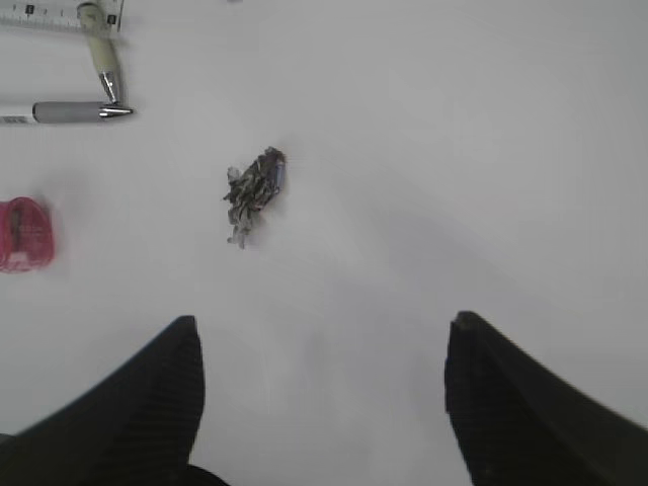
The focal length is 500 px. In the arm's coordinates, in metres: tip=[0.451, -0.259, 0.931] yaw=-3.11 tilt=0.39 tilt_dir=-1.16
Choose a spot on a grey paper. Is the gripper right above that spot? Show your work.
Grey paper: pixel (252, 193)
Where the gripper would land: (357, 251)
Offset right in the image ≈ -0.056 m
Offset up in the image ≈ 0.032 m
Image right, in the arm's axes = (cos(yaw), sin(yaw)) = (cos(-3.11), sin(-3.11)) = (-1.000, -0.032)
Image up, in the arm's axes = (-sin(yaw), cos(yaw)) = (0.032, -1.000)
Move = offset right × image right + offset up × image up = -0.056 × (-1.000, -0.032) + 0.032 × (0.032, -1.000) = (0.057, -0.030) m
Goal = tip + move = (0.451, -0.259) + (0.057, -0.030) = (0.508, -0.289) m
Distance to move = √(0.057² + (-0.030)²) = 0.064 m
Lined up (within 0.02 m)? 0.064 ≥ 0.02, so no
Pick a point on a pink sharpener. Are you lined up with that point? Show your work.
Pink sharpener: pixel (25, 234)
Where the gripper would land: (357, 251)
Offset right in the image ≈ -0.182 m
Offset up in the image ≈ 0.010 m
Image right, in the arm's axes = (cos(yaw), sin(yaw)) = (cos(-3.11), sin(-3.11)) = (-1.000, -0.032)
Image up, in the arm's axes = (-sin(yaw), cos(yaw)) = (0.032, -1.000)
Move = offset right × image right + offset up × image up = -0.182 × (-1.000, -0.032) + 0.010 × (0.032, -1.000) = (0.182, -0.004) m
Goal = tip + move = (0.451, -0.259) + (0.182, -0.004) = (0.633, -0.263) m
Distance to move = √(0.182² + (-0.004)²) = 0.182 m
Lined up (within 0.02 m)? 0.182 ≥ 0.02, so no
